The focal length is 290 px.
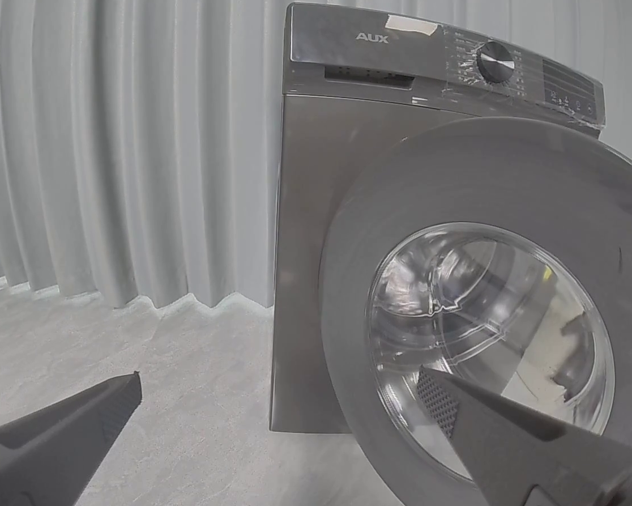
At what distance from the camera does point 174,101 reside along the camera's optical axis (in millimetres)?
772

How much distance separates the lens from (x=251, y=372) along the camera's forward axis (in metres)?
0.81

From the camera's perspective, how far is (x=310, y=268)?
1.474ft

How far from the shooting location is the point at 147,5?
601 mm

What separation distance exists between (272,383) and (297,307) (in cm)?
19.6

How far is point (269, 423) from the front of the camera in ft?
2.03

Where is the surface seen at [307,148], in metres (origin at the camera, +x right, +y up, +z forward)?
(-0.010, 0.137, 0.376)

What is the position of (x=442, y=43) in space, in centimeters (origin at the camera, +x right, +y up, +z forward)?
(18.0, 27.5, 33.0)

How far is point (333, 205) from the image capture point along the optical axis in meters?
0.41

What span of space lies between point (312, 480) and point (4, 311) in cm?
124.9

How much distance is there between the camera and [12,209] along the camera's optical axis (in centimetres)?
73.3

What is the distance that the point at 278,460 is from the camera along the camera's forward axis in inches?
23.02

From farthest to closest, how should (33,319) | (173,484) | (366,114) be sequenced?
(33,319)
(173,484)
(366,114)

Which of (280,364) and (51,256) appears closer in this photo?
(280,364)

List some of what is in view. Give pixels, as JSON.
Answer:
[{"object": "door", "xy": [521, 180]}]

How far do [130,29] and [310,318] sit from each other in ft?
3.08

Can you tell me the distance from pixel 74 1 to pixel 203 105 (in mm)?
594

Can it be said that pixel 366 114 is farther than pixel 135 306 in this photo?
No
